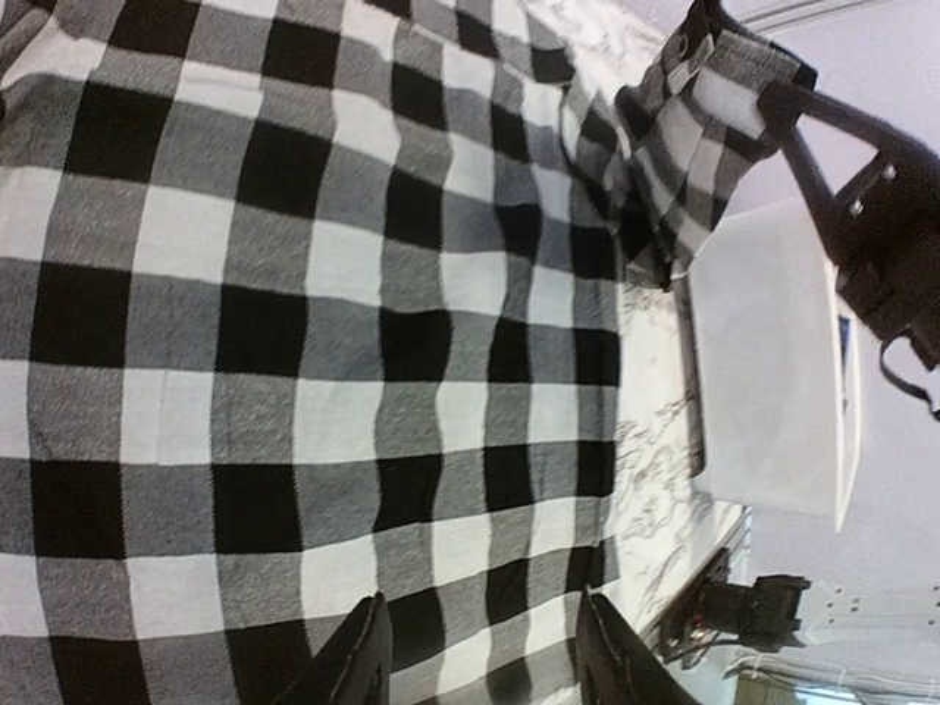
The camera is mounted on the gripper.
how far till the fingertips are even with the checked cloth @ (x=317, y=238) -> Roughly 16 centimetres ahead of the tips.
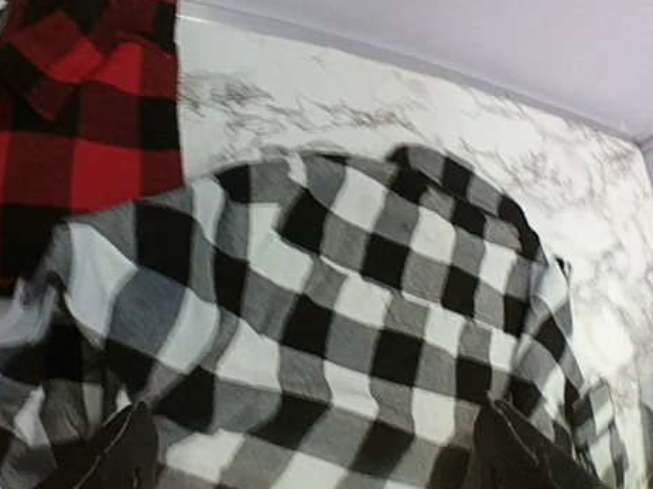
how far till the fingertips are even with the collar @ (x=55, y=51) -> Roughly 18 centimetres ahead of the tips.
